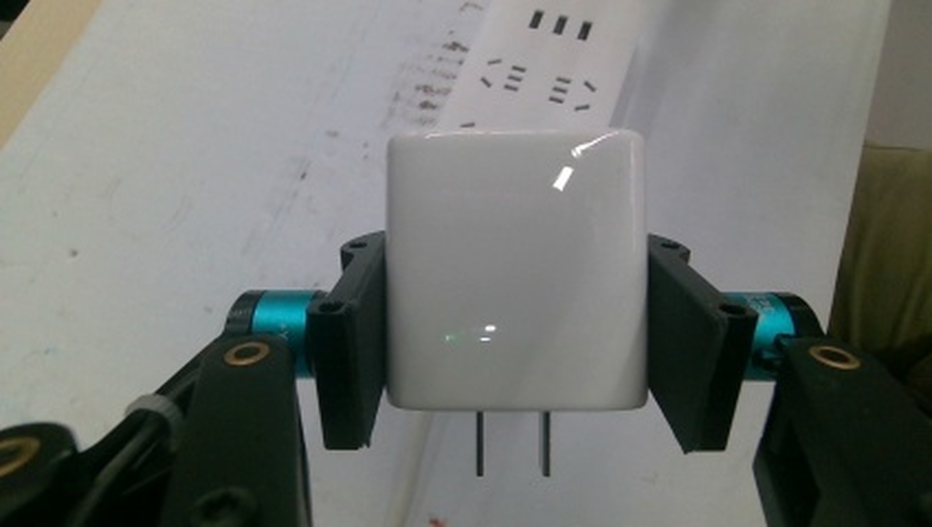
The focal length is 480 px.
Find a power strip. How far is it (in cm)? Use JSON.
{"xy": [546, 69], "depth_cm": 25.7}
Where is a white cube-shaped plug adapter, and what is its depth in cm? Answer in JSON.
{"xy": [515, 236], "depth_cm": 8.0}
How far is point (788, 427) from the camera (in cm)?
6.6
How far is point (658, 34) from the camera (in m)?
0.29
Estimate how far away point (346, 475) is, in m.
0.24
